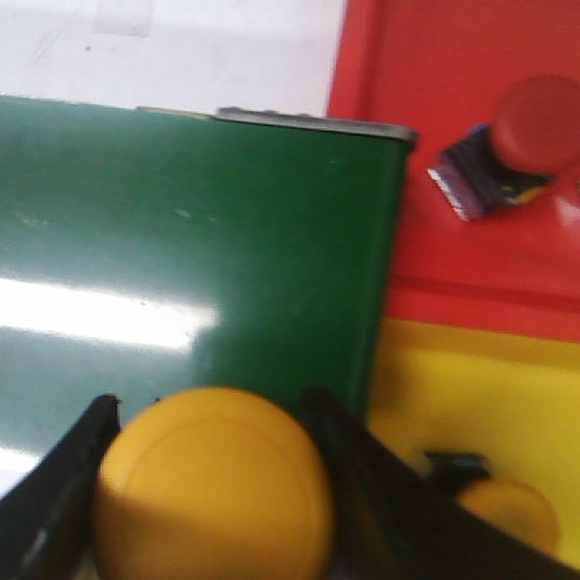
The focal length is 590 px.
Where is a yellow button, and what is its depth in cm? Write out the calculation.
Location: (213, 489)
Opposite edges: (98, 483), (326, 483)
Span in the image = 326 - 98 = 228 px
True span ~ 3.4 cm
Depth = focal length * true span / span in the image = 590 * 3.4 / 228 = 8.8 cm
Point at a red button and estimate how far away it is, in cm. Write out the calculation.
Location: (543, 127)
Opposite edges: (543, 76), (543, 174)
Span in the image = 174 - 76 = 98 px
True span ~ 3.6 cm
Depth = focal length * true span / span in the image = 590 * 3.6 / 98 = 21.7 cm
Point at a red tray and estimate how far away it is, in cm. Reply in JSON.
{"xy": [428, 65], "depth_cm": 30.2}
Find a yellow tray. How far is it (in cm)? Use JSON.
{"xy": [508, 398], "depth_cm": 28.0}
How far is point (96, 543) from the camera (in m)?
0.086
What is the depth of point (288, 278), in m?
0.227
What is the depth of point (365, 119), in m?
0.300
